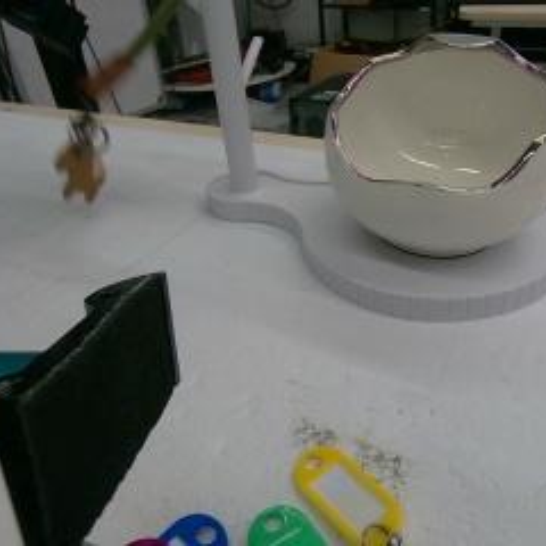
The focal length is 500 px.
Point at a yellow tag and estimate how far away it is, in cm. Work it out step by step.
Pixel: (349, 497)
Opposite edges: (327, 518), (368, 476)
Apparent span = √((368 - 327)² + (518 - 476)²) = 59 px
Real span ≈ 2.1 cm
Depth = focal length × real span / apparent span = 500 × 2.1 / 59 = 17.8 cm
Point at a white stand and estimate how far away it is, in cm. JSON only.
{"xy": [474, 287], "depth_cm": 26.4}
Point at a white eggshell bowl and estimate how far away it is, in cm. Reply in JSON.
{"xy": [447, 130], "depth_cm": 32.6}
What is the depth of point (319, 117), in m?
1.646
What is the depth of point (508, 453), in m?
0.195
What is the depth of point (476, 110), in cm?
31.3
